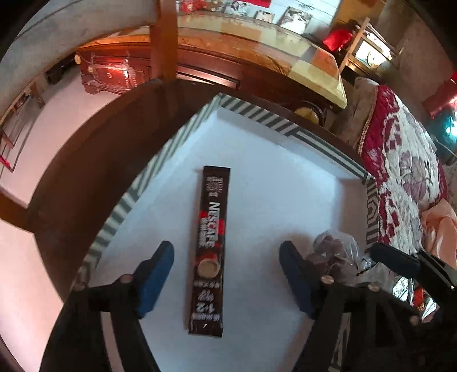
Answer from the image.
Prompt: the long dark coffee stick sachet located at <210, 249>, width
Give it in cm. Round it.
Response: Roughly 2 cm.

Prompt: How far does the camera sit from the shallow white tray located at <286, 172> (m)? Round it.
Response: Depth: 0.18 m.

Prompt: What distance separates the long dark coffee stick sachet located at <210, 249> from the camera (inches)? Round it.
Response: Its depth is about 5 in.

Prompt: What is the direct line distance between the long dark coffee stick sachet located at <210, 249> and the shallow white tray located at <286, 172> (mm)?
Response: That's roughly 115 mm.

